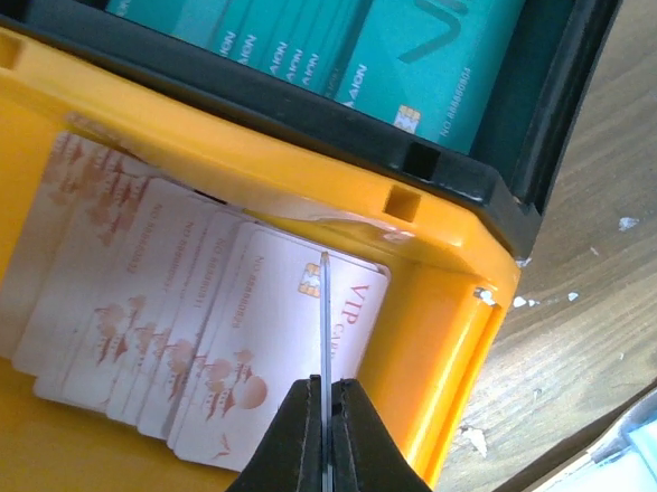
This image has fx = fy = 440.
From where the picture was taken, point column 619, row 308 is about 184 millimetres away.
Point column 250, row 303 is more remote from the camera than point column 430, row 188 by 62 millimetres.
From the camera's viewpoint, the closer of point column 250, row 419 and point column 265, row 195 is point column 265, row 195.
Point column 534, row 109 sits 133 millimetres from the camera.
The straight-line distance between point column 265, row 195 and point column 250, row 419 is 91 millimetres.
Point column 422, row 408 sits 134 millimetres from the camera.
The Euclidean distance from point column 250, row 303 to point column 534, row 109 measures 113 millimetres.
